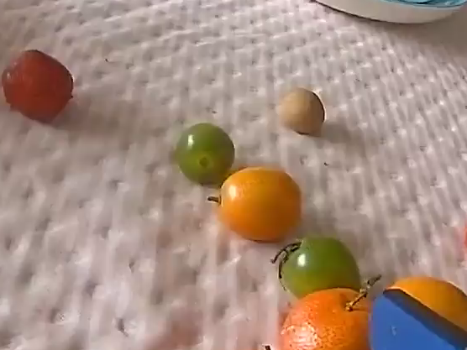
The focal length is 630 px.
What is the true 3D distance from the small red fruit near (38, 86) to the green fruit near (206, 154), in inches? Answer in a sentence. -> They're about 3.4 inches apart.
Grasp planning: width of the small red fruit near (38, 86), in inches? Tell me briefly. -> About 1.3 inches across.
